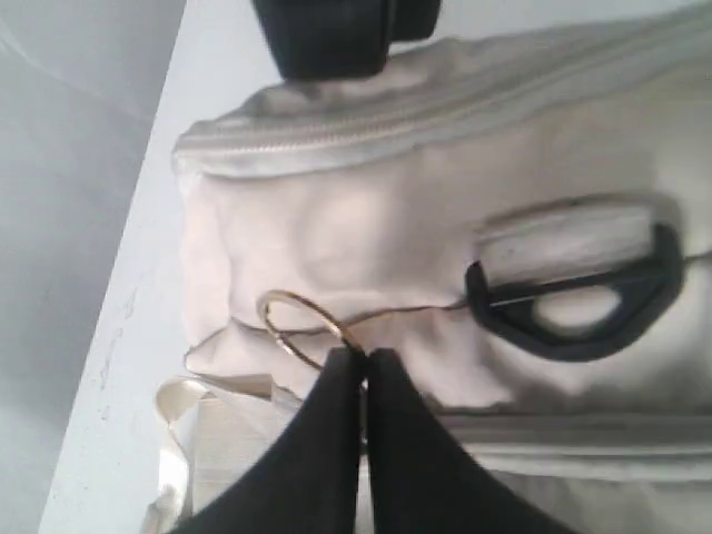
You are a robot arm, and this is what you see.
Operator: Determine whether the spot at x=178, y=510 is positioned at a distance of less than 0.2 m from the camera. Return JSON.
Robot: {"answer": false}
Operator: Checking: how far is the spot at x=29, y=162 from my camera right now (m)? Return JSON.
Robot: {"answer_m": 0.435}
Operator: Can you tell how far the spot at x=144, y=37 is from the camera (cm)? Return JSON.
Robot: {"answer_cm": 50.4}
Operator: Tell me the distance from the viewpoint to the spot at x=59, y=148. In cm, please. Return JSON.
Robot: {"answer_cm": 45.3}
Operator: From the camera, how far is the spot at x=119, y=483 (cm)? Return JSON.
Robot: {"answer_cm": 35.7}
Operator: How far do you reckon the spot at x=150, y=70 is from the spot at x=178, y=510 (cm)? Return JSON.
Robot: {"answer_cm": 38.3}
